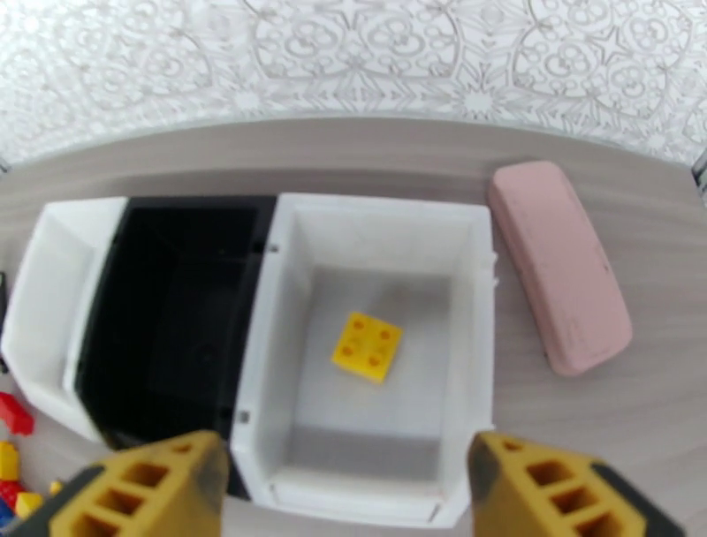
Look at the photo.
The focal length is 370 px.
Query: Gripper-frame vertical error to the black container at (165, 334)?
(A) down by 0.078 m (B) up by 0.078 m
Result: (A) down by 0.078 m
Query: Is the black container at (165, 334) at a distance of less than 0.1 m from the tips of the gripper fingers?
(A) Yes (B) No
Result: (B) No
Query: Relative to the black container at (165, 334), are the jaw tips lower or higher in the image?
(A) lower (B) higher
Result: (A) lower
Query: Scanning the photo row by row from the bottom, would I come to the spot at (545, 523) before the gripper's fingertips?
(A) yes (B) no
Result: (A) yes
